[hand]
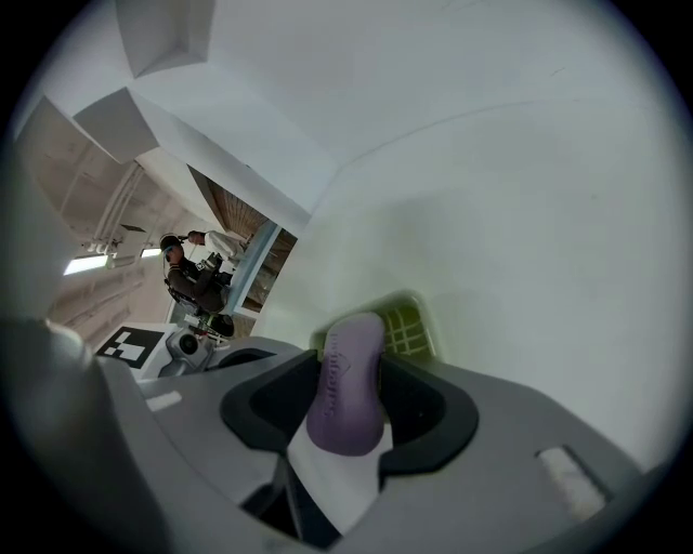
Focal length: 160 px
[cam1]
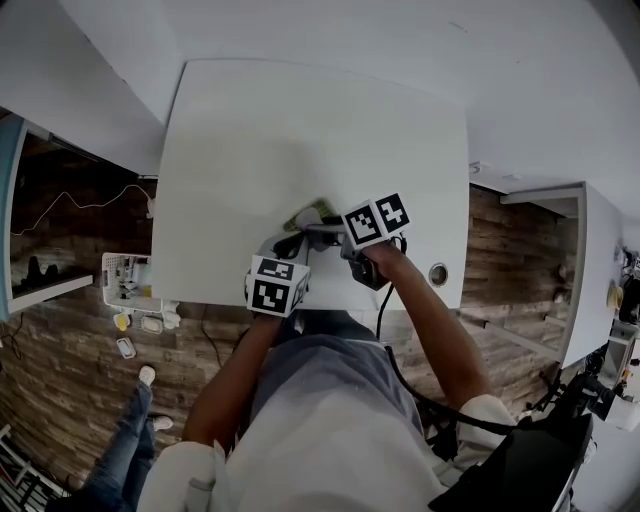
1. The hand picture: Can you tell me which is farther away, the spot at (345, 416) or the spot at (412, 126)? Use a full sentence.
When the spot at (345, 416) and the spot at (412, 126) are compared by camera distance, the farther is the spot at (412, 126).
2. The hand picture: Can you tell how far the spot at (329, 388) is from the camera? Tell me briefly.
The spot at (329, 388) is at a depth of 81 mm.
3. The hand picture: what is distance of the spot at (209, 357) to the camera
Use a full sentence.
The estimated depth of the spot at (209, 357) from the camera is 110 mm.
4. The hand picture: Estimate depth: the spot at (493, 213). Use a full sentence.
The estimated depth of the spot at (493, 213) from the camera is 117 mm.
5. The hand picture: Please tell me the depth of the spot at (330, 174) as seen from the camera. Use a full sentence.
In camera coordinates, the spot at (330, 174) has a depth of 447 mm.
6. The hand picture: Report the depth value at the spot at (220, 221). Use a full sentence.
From the lens, the spot at (220, 221) is about 2564 mm away.
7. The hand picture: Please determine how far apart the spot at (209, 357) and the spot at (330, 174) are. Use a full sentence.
The estimated distance from the spot at (330, 174) to the spot at (209, 357) is 507 mm.
